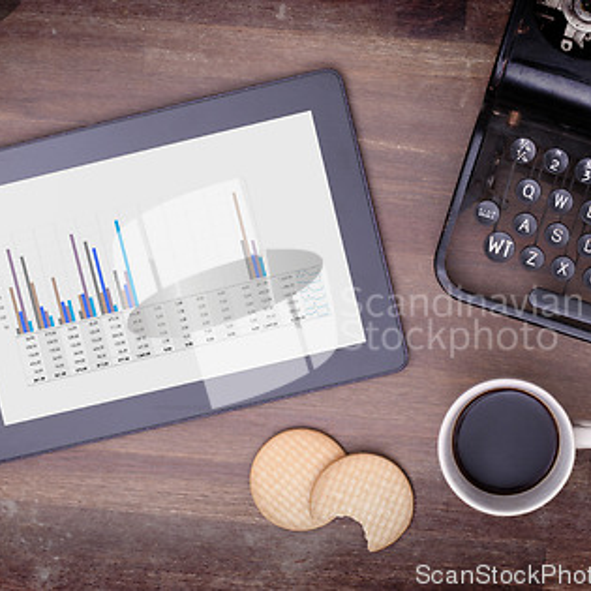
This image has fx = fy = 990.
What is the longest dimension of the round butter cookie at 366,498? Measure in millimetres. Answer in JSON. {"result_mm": 59}
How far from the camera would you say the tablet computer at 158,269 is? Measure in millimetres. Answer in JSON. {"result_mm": 590}
